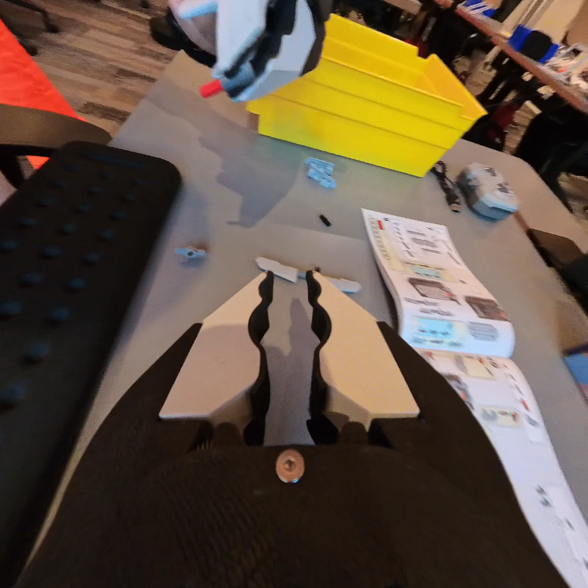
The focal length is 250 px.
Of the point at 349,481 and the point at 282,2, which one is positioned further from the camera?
the point at 282,2

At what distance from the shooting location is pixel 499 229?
375 mm

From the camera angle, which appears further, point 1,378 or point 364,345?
point 1,378

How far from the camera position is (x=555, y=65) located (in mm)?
1658

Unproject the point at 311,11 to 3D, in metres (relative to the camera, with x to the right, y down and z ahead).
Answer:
(0.012, -0.188, 0.164)

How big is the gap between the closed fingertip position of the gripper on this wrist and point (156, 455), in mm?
113

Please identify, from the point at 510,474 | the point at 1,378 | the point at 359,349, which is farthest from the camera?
the point at 510,474

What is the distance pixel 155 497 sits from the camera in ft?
0.150

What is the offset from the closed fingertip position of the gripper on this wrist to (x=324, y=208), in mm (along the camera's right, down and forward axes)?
(38, -88, 139)

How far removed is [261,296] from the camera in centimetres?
10.9

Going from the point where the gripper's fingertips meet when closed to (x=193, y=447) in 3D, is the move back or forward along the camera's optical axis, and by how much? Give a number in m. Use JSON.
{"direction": "back", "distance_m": 0.096}

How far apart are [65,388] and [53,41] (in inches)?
103.54

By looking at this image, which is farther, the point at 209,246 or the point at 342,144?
the point at 342,144

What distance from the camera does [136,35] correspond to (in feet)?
6.263

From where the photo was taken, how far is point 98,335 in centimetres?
14.7

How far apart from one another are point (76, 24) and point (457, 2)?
9.684 feet

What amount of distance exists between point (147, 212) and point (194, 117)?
0.200 metres

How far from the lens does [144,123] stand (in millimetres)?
286

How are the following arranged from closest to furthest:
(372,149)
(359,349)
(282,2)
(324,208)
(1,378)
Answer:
(359,349) → (1,378) → (282,2) → (324,208) → (372,149)

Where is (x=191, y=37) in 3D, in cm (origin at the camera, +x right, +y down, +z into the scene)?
(-7.4, -18.6, 17.8)

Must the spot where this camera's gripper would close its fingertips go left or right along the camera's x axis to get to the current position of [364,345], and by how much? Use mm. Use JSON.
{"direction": "right", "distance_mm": 26}

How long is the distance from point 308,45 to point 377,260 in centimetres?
17.9

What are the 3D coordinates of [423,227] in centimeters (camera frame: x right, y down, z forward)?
(16.9, -8.7, 32.2)

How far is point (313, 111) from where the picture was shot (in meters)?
0.310

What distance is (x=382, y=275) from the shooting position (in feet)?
0.847

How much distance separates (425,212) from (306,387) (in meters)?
0.301

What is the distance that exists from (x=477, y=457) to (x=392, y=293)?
0.185 m
